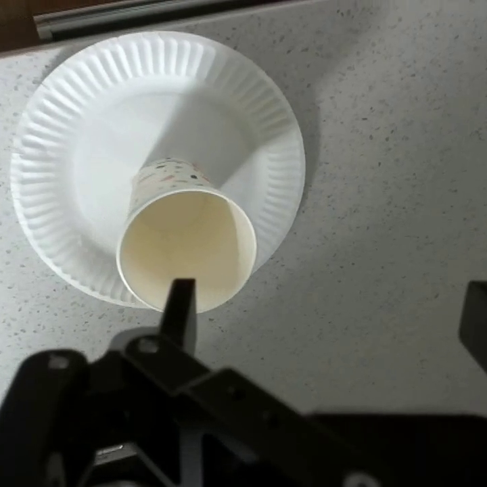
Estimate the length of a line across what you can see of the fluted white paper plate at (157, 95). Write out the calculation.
Real span ≈ 21.9 cm
Edge pixels: (15, 209), (294, 116)
Span in pixels = √((294 − 15)² + (209 − 116)²) = 294 px
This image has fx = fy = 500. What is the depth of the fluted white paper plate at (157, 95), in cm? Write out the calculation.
Distance = focal length × real span ÷ span in pixels = 500 × 21.9 ÷ 294 = 37.2 cm
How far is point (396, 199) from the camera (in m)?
0.460
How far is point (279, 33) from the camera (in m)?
0.365
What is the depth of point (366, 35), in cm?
38.2
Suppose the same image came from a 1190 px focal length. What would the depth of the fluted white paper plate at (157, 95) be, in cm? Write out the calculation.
Distance = focal length × real span ÷ span in pixels = 1190 × 21.9 ÷ 294 = 88.6 cm
